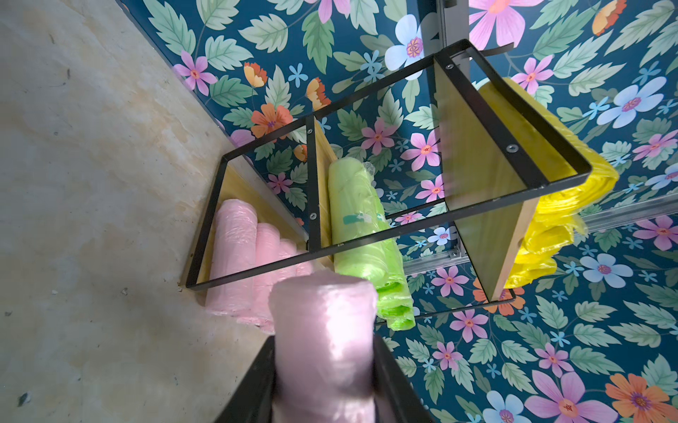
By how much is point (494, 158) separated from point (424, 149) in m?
0.325

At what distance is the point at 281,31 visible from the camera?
35.8 cm

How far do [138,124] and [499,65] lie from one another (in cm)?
53.6

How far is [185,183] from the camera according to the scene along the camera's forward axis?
31.7 centimetres

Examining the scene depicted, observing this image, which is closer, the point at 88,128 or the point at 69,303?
the point at 69,303

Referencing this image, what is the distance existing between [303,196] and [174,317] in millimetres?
376

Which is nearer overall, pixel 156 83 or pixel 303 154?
pixel 156 83

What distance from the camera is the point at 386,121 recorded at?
0.466 metres

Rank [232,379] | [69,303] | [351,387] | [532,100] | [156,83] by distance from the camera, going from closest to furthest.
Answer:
[351,387] < [69,303] < [532,100] < [232,379] < [156,83]

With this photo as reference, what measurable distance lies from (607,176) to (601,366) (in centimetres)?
64.1

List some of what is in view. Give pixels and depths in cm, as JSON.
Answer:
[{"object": "pink roll", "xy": [323, 314], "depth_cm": 7.4}]

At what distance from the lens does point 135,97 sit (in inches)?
11.18

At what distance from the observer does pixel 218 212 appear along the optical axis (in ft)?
1.057

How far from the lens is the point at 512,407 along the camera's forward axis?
0.554 meters

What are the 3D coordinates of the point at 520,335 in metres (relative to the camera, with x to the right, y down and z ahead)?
(0.505, 0.298, 0.616)

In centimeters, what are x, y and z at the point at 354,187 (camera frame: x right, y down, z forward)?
(2.9, -2.6, 26.1)

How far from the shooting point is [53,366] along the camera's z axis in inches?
6.54

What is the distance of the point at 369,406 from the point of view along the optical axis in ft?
0.258
